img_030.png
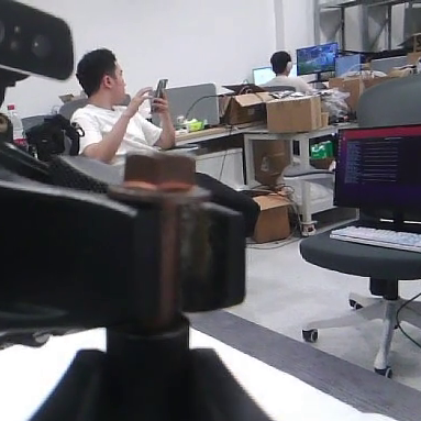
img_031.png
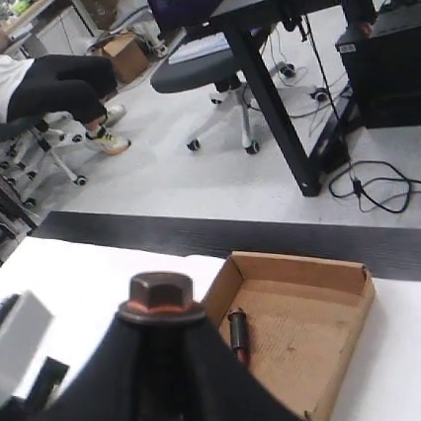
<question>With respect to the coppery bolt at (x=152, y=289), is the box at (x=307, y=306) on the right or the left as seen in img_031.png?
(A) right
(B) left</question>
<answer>(A)</answer>
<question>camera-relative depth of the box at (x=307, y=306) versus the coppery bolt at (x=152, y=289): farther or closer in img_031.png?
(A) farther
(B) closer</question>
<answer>(A)</answer>
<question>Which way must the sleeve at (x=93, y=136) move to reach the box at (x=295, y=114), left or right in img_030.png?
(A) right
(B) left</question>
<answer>(A)</answer>
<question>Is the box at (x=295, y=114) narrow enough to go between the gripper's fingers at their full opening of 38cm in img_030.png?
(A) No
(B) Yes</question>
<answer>(B)</answer>
